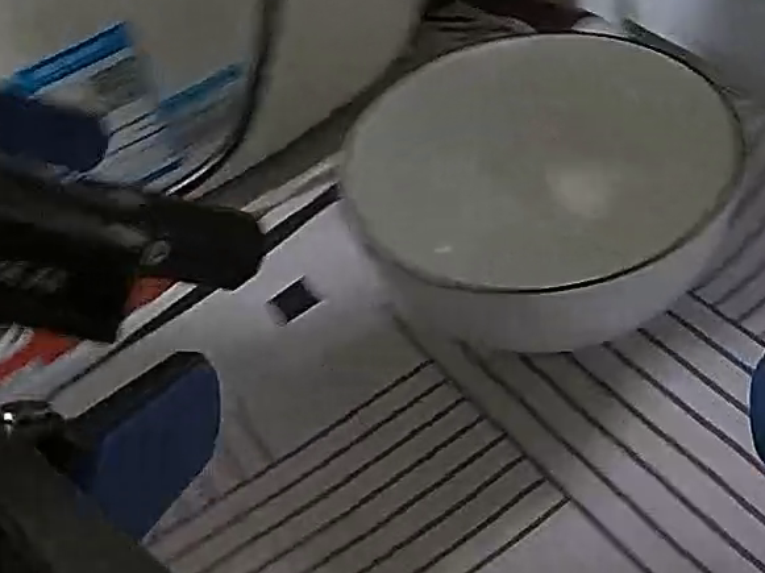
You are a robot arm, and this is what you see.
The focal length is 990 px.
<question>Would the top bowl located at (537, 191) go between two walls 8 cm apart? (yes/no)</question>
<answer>no</answer>
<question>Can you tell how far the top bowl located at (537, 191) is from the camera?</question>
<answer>307 mm</answer>
